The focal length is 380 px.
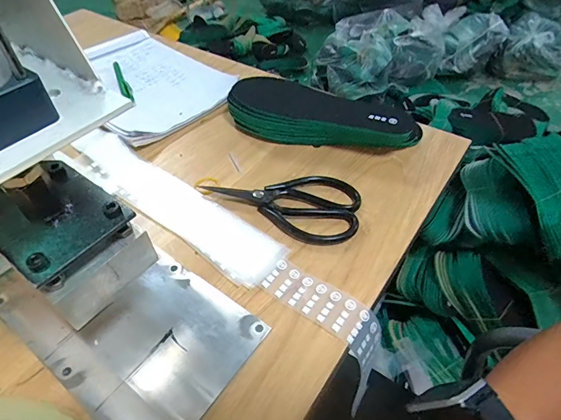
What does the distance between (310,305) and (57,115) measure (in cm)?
25.8

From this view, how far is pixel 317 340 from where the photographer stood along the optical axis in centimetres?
33.8

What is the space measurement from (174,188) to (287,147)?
16.1 centimetres

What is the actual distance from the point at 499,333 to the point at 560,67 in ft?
7.27

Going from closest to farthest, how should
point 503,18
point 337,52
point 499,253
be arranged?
1. point 499,253
2. point 337,52
3. point 503,18

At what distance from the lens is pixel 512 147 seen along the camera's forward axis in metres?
0.78

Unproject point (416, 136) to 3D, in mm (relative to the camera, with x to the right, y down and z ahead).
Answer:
(186, -101, 518)

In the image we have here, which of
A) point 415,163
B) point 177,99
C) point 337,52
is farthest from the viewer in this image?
point 337,52

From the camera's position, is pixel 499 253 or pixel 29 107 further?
pixel 499 253

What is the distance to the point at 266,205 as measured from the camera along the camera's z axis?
0.44 metres

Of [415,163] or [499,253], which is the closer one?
[415,163]

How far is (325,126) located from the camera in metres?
0.49

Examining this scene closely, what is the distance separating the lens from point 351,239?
0.42 meters

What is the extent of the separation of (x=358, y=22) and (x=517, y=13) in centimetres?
88.6

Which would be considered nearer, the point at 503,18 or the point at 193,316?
the point at 193,316

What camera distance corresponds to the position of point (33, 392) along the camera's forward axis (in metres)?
0.31

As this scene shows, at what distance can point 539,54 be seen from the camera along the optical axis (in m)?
2.01

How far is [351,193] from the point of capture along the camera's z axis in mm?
459

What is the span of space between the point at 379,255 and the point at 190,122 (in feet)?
1.10

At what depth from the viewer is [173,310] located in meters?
0.36

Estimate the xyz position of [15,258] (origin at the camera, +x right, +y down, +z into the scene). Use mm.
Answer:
(-176, 32, 251)

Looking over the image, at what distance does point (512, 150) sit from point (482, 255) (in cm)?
22.8

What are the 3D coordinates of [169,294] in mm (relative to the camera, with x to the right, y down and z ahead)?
(-109, 83, 373)
